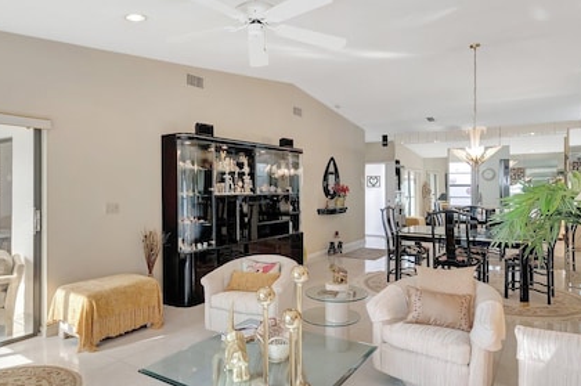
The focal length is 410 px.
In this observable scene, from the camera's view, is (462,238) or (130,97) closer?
(130,97)

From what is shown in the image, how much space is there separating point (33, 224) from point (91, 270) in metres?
0.73

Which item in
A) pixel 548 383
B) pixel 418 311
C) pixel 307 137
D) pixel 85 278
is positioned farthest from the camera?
pixel 307 137

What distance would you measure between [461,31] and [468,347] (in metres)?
3.03

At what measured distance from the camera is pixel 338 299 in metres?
3.13

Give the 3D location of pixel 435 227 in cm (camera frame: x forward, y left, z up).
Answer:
(615, -219, -52)

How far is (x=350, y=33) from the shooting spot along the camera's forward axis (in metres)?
4.05

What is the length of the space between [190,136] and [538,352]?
4.10m

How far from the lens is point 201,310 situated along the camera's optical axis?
15.3 ft

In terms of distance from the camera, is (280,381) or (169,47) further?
(169,47)

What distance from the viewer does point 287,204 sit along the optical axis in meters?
6.71

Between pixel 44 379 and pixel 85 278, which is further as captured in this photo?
pixel 85 278

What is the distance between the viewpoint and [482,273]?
18.3 ft

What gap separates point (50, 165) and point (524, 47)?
5186 mm

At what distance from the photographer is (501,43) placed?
14.5 feet

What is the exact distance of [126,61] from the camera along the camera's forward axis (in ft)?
15.0

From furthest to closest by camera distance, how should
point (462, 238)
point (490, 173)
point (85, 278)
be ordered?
point (490, 173), point (462, 238), point (85, 278)

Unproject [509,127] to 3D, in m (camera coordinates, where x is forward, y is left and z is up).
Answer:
(9.01, -4.85, 1.44)

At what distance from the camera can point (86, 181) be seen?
4.23m

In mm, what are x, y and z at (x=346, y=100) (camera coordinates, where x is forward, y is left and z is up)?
(7304, -1006, 1660)

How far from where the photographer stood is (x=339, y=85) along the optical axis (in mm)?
6362

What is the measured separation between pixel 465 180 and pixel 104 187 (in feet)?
35.6

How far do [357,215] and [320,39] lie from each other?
21.1ft
